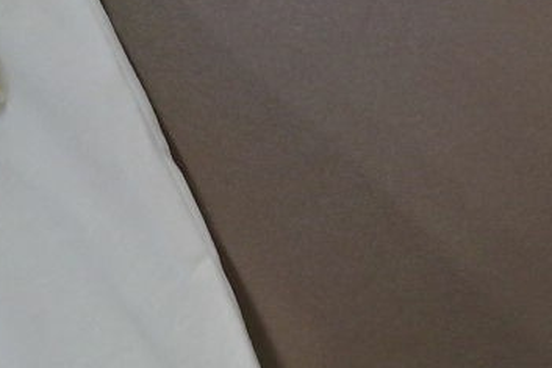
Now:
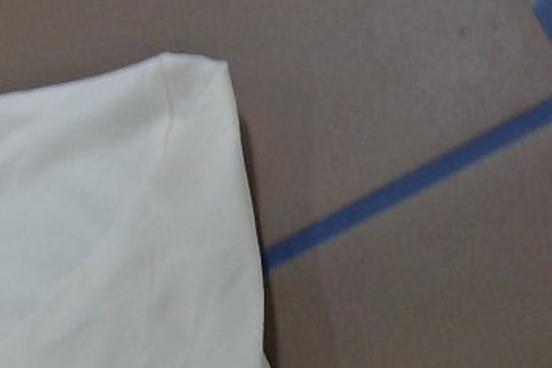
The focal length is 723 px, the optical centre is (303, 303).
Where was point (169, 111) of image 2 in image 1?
out of view
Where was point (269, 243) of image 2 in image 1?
out of view
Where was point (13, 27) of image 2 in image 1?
out of view
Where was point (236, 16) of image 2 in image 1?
out of view
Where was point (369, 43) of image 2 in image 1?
out of view
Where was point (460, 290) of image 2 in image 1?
out of view
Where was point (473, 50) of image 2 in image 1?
out of view
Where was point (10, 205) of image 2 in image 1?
out of view
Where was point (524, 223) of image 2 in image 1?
out of view
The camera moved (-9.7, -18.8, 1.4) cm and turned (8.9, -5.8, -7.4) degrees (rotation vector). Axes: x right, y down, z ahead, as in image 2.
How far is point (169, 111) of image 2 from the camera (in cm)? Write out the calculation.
Same point in image 1: out of view, so can't triangulate
Depth: about 34.9 cm
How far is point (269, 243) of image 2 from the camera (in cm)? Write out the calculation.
Same point in image 1: out of view, so can't triangulate
Depth: about 31.7 cm
